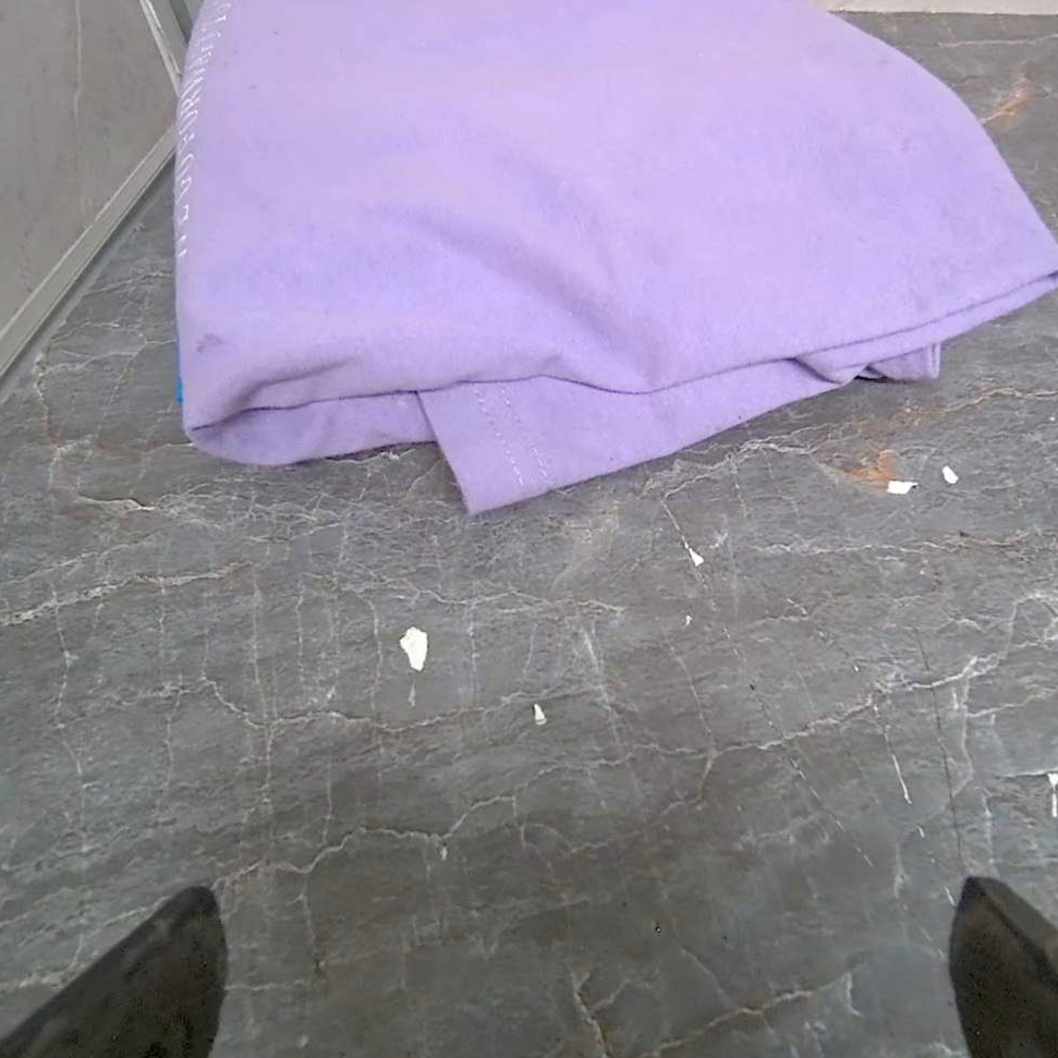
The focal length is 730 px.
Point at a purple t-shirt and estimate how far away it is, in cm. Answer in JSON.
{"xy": [580, 202], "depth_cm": 19.7}
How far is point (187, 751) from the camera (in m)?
0.16
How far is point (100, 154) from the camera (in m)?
0.35
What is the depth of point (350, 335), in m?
0.18
